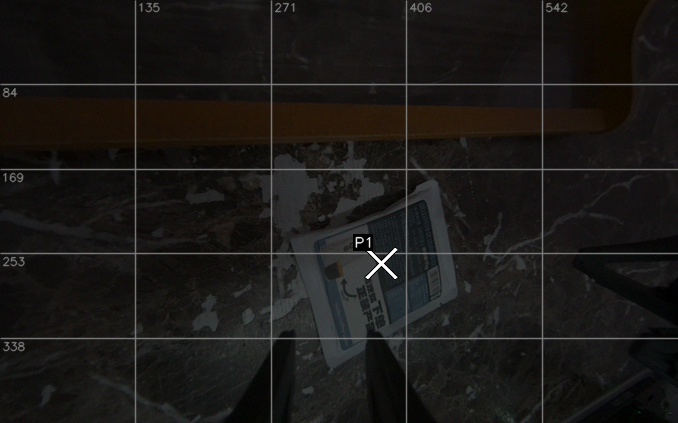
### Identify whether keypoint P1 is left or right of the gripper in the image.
right

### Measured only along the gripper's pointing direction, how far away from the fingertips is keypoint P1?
around 8.0cm

